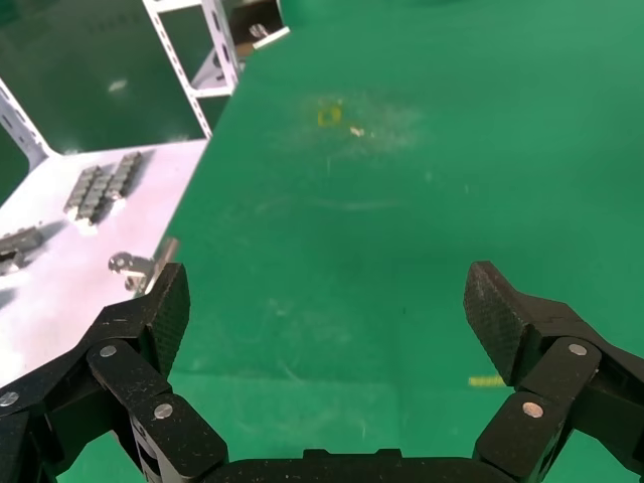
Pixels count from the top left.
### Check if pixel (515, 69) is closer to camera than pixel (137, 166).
yes

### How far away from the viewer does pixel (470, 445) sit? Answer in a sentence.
The camera is 0.28 m from pixel (470, 445).

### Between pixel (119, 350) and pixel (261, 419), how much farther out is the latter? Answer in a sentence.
Depth difference is 0.21 m.

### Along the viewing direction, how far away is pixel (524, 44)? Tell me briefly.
Around 0.61 m.

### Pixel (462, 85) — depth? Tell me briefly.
About 0.57 m.

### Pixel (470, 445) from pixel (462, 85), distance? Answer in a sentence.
It comes to 0.45 m.

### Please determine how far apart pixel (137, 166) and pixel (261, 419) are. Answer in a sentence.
I get 0.63 m.

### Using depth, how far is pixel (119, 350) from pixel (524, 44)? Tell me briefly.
Roughly 0.67 m in a straight line.

